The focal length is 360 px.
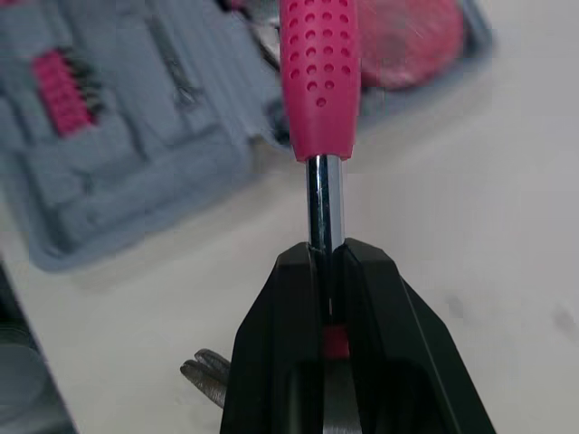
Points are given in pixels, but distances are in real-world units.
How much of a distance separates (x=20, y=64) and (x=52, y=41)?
0.070 feet

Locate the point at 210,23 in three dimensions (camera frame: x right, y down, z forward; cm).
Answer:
(-4.2, -10.1, 18.3)

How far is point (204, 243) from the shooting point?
18.0cm

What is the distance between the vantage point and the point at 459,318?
0.563ft

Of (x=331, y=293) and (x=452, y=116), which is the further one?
(x=452, y=116)

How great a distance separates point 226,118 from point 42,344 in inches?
5.89

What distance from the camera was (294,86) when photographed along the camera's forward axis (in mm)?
99

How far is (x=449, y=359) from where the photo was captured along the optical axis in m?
0.060

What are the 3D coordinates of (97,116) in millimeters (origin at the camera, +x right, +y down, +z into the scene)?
(-101, -53, 183)

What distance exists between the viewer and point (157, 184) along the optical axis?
0.599ft

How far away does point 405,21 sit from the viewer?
0.171 meters

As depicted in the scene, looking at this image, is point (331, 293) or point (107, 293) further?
point (107, 293)

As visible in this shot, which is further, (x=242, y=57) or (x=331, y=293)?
(x=242, y=57)

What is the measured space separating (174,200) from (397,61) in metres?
0.129

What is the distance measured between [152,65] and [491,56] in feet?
0.584

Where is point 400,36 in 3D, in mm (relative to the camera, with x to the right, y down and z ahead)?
(53, -88, 171)

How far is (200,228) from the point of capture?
18.1cm

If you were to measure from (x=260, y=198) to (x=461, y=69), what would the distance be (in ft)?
0.406

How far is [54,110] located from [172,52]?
6.8cm

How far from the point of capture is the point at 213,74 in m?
0.179

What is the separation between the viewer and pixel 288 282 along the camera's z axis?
2.80 inches
